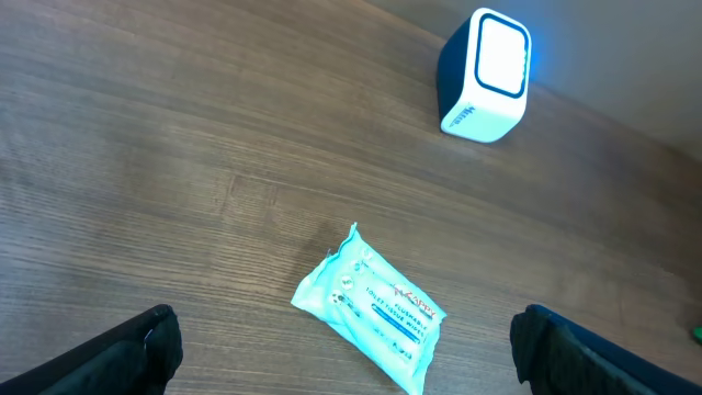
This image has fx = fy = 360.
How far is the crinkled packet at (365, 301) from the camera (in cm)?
29.0
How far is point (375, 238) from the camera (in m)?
0.337
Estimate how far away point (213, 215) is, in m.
0.285
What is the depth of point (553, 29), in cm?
46.4
